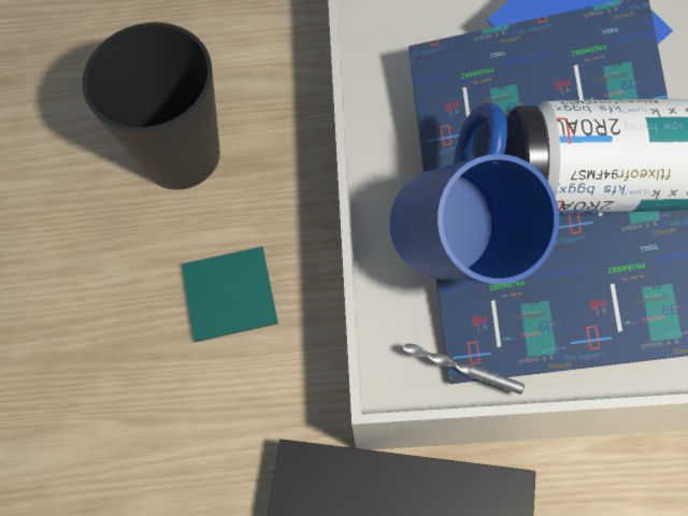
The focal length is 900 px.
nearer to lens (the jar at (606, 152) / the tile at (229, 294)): the jar
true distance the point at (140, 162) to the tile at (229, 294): 11.4 cm
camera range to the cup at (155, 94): 67.6 cm
